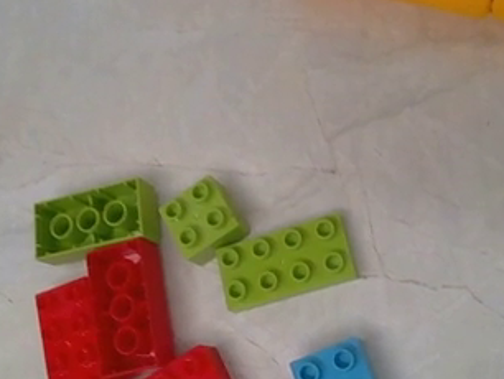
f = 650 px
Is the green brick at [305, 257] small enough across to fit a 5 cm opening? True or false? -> True
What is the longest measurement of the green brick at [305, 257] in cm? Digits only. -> 6.2
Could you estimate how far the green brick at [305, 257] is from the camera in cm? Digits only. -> 30.3
